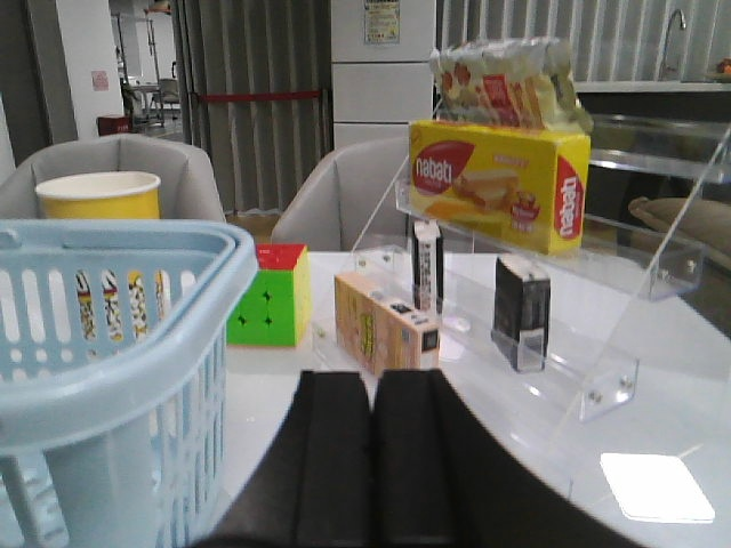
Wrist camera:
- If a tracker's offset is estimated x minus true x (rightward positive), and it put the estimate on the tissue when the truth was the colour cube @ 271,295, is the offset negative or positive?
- positive
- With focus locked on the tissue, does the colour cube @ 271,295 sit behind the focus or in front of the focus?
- behind the focus
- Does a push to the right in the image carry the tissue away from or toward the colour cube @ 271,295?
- away from
